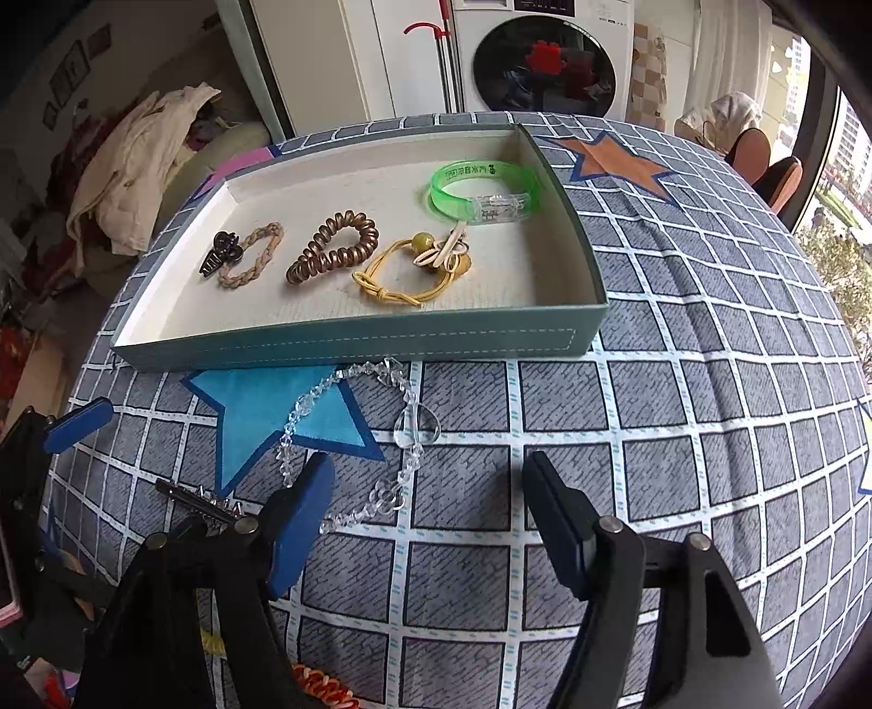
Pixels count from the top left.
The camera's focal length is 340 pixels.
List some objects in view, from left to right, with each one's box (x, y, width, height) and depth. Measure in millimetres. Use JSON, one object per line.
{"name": "shallow green box", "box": [111, 125, 497, 246], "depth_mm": 164}
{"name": "black hair clip", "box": [199, 231, 45, 47], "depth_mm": 201}
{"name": "braided beige bracelet", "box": [218, 222, 65, 67], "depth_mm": 216}
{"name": "clear crystal bead bracelet", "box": [276, 358, 164, 176], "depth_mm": 124}
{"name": "brown spiral hair tie", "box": [286, 210, 93, 75], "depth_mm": 166}
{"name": "yellow hair tie", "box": [352, 232, 120, 75], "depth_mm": 163}
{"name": "green plastic bracelet", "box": [430, 161, 110, 63], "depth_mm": 185}

